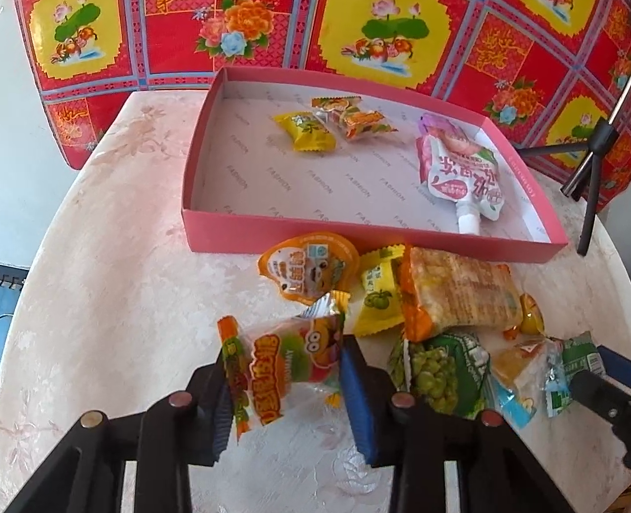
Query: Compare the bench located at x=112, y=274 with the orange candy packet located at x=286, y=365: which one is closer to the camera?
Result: The orange candy packet.
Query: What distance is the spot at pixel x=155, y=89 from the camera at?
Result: About 231 mm.
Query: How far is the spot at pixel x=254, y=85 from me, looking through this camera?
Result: About 224 mm.
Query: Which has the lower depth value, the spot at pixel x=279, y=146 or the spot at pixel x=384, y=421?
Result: The spot at pixel x=384, y=421.
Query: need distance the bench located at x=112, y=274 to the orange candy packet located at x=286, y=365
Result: About 99 mm.
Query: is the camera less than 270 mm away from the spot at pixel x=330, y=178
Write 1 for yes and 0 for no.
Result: 1
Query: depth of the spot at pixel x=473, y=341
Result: About 120 mm.
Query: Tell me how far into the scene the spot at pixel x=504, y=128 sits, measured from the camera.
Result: About 275 mm.
